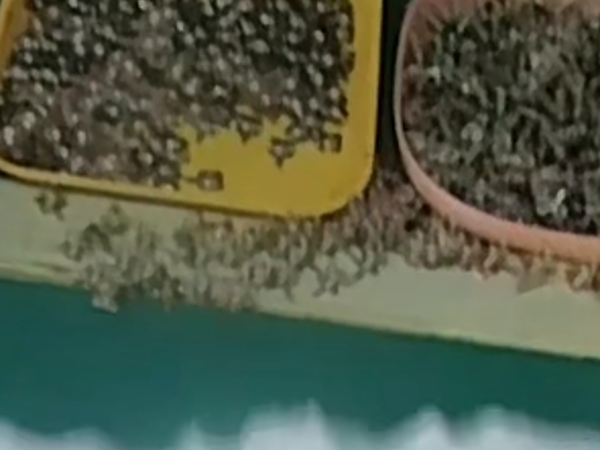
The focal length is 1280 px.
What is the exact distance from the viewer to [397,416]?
40.2cm

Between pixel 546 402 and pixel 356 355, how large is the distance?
0.200 ft

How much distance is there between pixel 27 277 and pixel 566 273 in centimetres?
18.4

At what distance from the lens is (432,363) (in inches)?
16.62

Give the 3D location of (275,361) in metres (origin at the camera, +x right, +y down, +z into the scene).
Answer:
(-0.008, 0.044, 0.412)

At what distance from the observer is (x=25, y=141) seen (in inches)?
17.91

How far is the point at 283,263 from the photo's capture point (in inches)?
17.18

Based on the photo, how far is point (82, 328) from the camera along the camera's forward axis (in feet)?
1.345

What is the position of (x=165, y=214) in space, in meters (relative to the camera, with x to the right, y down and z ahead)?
(-0.047, -0.004, 0.443)

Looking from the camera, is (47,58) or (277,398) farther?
(47,58)

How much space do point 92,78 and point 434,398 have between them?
17.8 centimetres

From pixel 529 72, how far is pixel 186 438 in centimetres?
18.7

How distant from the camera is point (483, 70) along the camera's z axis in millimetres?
475

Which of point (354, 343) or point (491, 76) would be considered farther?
point (491, 76)

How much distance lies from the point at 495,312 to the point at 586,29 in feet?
0.389

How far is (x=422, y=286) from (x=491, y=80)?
0.084 metres

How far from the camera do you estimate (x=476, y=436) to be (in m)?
0.400

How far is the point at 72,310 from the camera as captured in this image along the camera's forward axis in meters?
0.415

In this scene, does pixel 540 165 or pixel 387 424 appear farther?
pixel 540 165

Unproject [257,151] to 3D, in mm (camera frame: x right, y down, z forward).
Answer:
(-16, -27, 475)

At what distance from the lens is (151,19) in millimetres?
503
